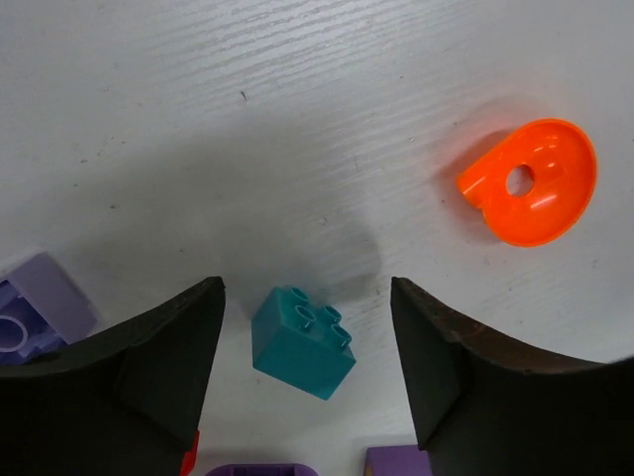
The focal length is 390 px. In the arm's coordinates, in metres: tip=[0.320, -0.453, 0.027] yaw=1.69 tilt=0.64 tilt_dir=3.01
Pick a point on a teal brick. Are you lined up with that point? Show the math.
Teal brick: pixel (300, 342)
Where the gripper would land, going straight down: (302, 278)
Offset right in the image ≈ -0.005 m
Offset up in the image ≈ -0.011 m
Image right, in the arm's axes = (cos(yaw), sin(yaw)) = (cos(1.69), sin(1.69)) = (-0.119, 0.993)
Image up, in the arm's axes = (-sin(yaw), cos(yaw)) = (-0.993, -0.119)
Move = offset right × image right + offset up × image up = -0.005 × (-0.119, 0.993) + (-0.011) × (-0.993, -0.119) = (0.012, -0.004) m
Goal = tip + move = (0.320, -0.453) + (0.012, -0.004) = (0.332, -0.457) m
Distance to move = √(0.012² + (-0.004)²) = 0.013 m
Lined up (within 0.02 m)? 0.013 < 0.02, so yes
